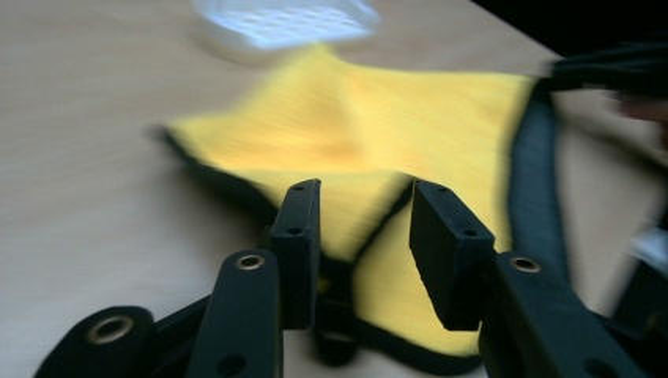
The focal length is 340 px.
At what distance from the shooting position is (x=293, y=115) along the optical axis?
0.722ft

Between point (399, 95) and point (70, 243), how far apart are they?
0.243 metres

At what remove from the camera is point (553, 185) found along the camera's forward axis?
0.901 ft

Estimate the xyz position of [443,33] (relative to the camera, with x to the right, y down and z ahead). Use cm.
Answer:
(13.3, -19.0, 41.6)

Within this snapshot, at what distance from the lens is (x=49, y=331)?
0.409 ft

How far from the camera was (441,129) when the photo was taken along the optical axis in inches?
10.86

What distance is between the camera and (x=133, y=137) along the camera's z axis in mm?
191

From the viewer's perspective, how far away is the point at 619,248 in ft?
0.811

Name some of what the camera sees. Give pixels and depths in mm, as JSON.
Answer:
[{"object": "yellow cloth", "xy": [394, 111], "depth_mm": 273}]

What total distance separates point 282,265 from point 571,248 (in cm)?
23.5

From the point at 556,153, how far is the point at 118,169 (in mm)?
342

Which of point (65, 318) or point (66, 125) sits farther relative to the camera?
point (66, 125)

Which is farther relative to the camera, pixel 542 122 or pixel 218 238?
pixel 542 122

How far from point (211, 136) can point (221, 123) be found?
0.012 metres

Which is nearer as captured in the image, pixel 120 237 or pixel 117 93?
pixel 120 237

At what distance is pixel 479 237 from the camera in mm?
72

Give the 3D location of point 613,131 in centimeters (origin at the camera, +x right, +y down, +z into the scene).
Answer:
(31.1, -6.5, 37.8)

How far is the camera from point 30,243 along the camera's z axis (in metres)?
0.142
